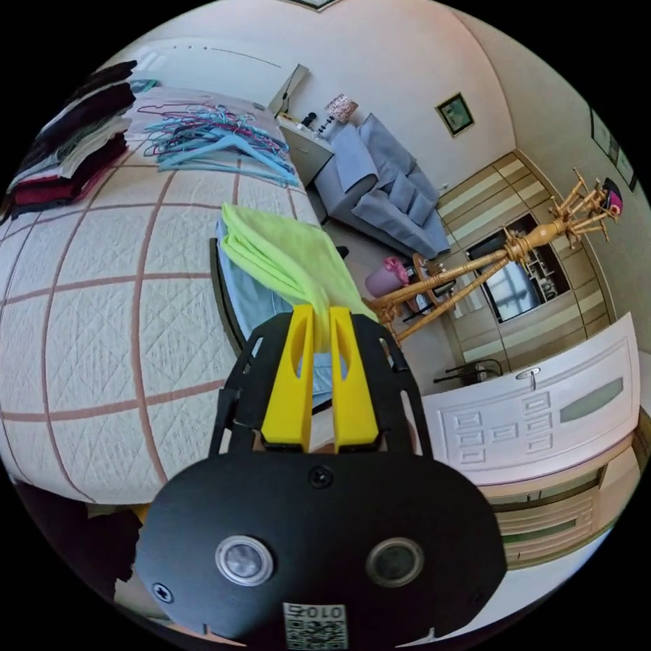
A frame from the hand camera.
(1) Estimate how far from the lens the light blue folded garment at (244, 297) is.
Solution: About 10.0 inches
(2) Which is further into the scene, the surface at (442, 180) or the surface at (353, 413)?
Solution: The surface at (442, 180)
(3) Range to the surface at (357, 209)?
Solution: About 51.9 inches
(4) Depth of the surface at (450, 373) from the viewer?
Solution: About 80.3 inches
(5) Distance of the surface at (155, 360) from the lens?
Solution: About 7.2 inches
(6) Distance of the light blue folded garment at (244, 297) relative to the surface at (442, 180)?
Solution: About 125.3 inches
